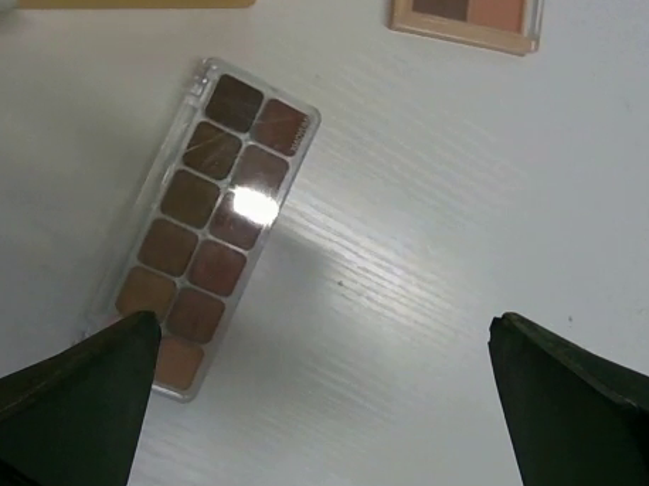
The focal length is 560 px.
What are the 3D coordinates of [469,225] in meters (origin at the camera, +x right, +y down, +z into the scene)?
(0.067, -0.008, 0.255)

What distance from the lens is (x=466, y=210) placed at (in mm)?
254

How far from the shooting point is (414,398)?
25.4cm

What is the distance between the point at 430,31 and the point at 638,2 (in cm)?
11.4

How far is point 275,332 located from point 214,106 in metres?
0.10

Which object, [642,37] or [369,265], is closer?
[369,265]

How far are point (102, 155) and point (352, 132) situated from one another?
0.10 m

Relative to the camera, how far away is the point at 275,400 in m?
0.24

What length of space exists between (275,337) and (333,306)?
0.093 ft

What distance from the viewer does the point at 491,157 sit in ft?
0.84

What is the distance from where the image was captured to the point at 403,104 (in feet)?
0.80

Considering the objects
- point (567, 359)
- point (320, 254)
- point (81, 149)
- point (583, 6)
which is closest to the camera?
point (567, 359)

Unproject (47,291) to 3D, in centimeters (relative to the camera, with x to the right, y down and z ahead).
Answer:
(-10.7, 1.9, 21.6)

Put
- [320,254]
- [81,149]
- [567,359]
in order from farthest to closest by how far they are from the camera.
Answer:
[320,254] → [81,149] → [567,359]

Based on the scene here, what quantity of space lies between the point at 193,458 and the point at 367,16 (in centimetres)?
20.1

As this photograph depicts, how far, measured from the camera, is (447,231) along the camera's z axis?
25.2cm

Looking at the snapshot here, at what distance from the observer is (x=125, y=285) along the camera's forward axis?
0.723 ft

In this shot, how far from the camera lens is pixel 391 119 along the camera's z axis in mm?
243

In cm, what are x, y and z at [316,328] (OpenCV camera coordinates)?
(-0.3, 3.7, 24.2)

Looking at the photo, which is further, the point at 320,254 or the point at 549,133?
the point at 549,133

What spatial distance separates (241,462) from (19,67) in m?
0.18

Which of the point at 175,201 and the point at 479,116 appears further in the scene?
the point at 479,116

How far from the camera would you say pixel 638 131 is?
0.893 feet
